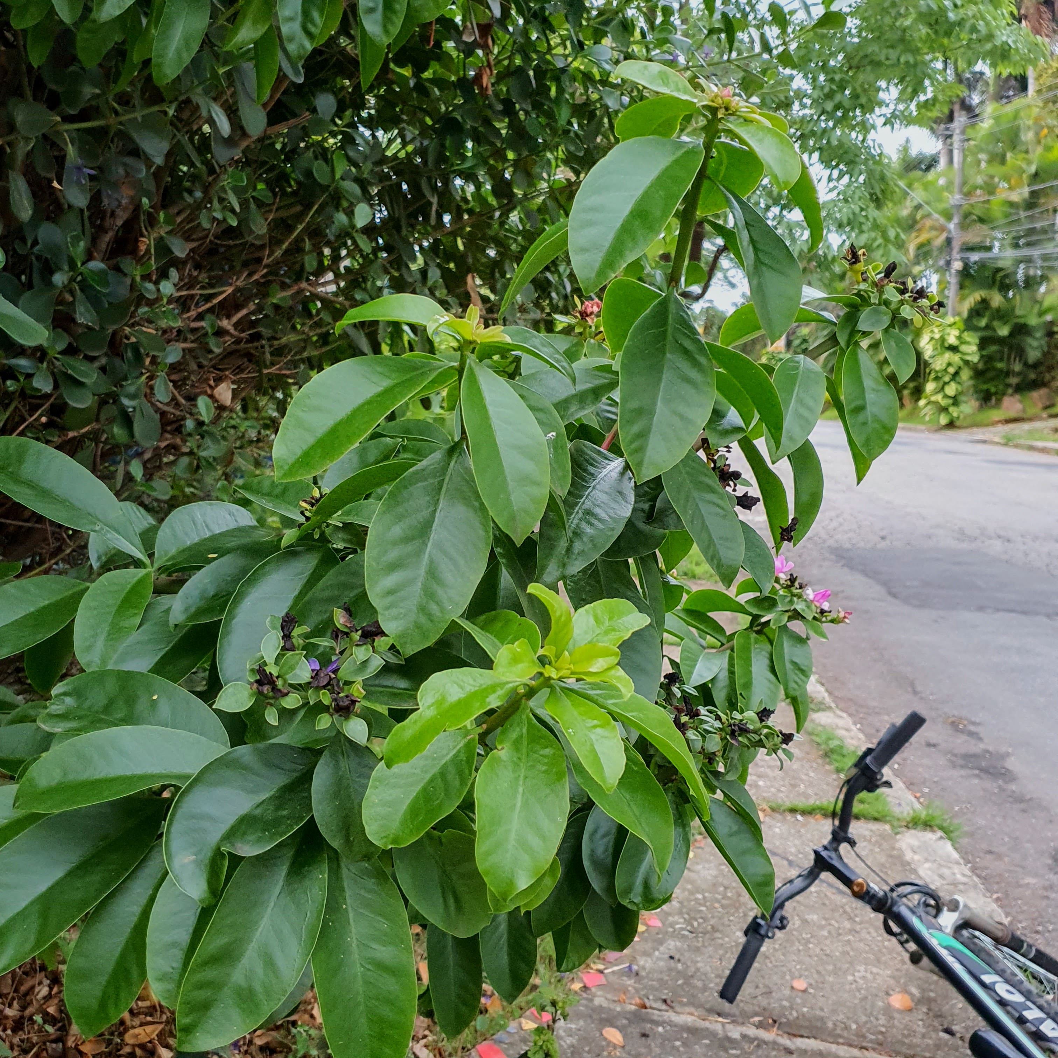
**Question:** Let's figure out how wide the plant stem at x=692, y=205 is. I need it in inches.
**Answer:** Somewhere near 0.4 inches.

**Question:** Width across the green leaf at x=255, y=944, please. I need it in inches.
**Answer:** Around 2.6 inches across.

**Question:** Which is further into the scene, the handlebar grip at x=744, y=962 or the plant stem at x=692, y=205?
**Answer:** The handlebar grip is deeper.

